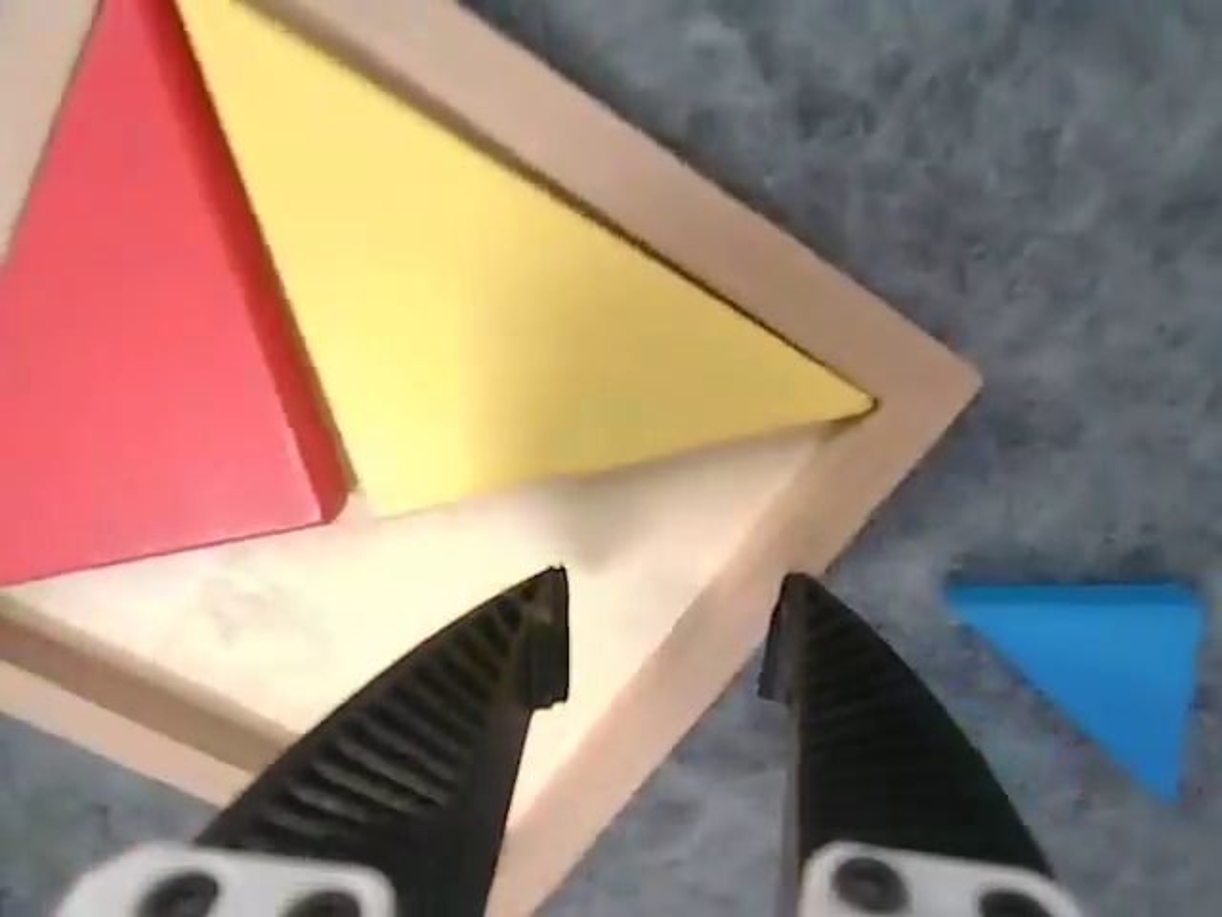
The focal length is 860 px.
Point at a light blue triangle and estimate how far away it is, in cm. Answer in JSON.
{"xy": [1100, 660], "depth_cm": 12.4}
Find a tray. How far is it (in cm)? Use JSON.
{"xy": [900, 411], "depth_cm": 11.2}
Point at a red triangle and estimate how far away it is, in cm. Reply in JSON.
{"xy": [136, 365], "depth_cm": 11.0}
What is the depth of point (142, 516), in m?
0.12
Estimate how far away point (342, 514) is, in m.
0.13
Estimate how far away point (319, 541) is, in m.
0.13
